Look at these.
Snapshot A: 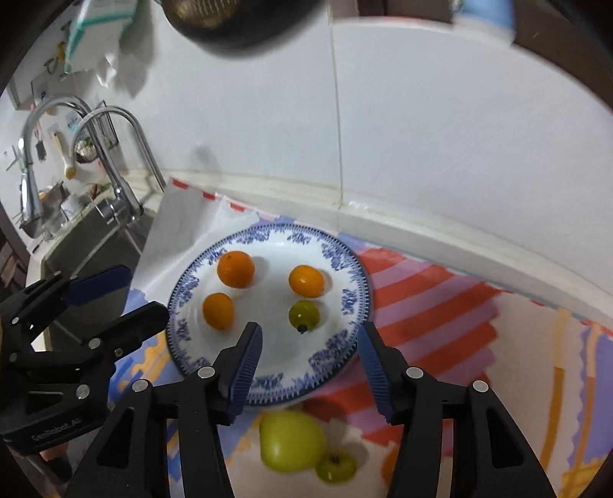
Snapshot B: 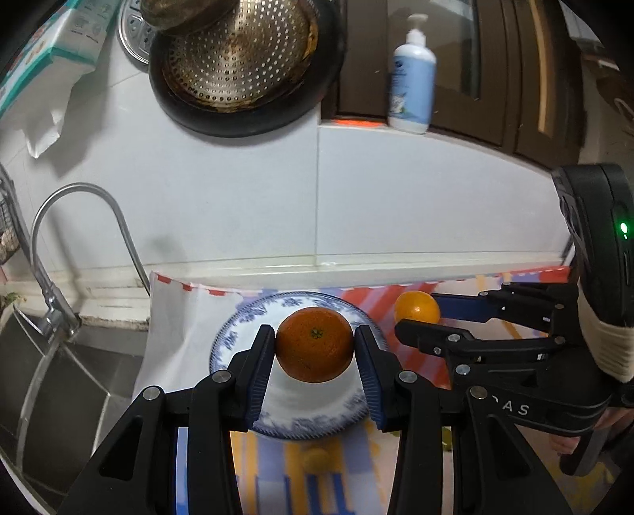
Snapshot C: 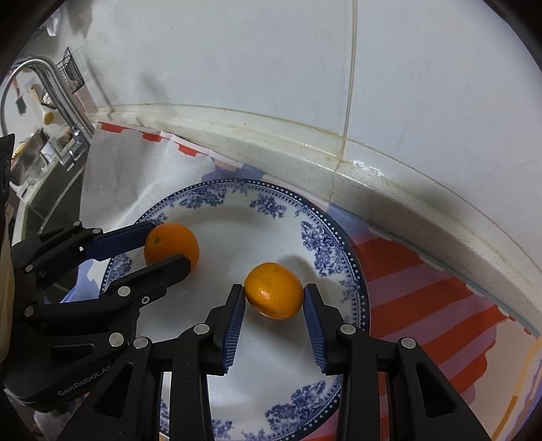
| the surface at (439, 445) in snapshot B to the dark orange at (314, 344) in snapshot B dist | 73 mm. |
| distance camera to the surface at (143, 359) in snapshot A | 201 mm. |
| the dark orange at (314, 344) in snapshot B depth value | 109 mm. |
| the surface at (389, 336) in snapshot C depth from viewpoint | 115 mm. |
